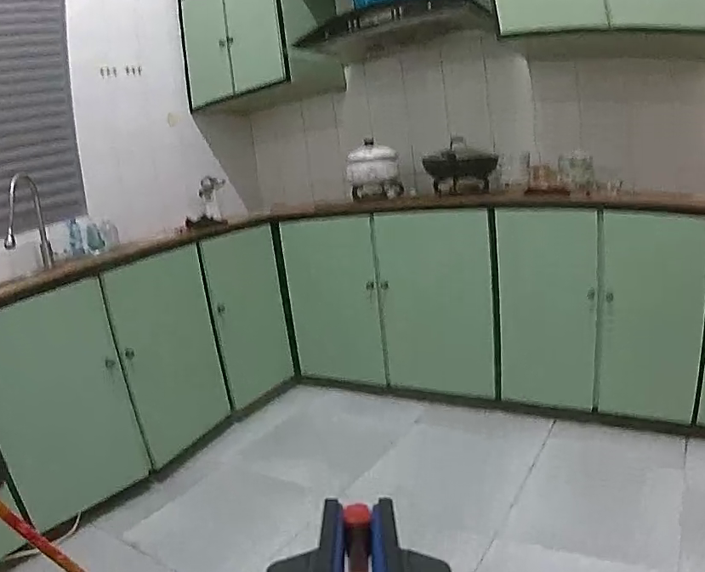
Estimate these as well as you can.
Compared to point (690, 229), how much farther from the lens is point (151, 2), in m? approx. 0.86 m
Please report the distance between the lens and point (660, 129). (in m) approx. 1.75 m
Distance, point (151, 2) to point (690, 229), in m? approx. 2.49 m
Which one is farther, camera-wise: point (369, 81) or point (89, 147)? point (369, 81)
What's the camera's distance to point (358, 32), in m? approx. 1.89 m
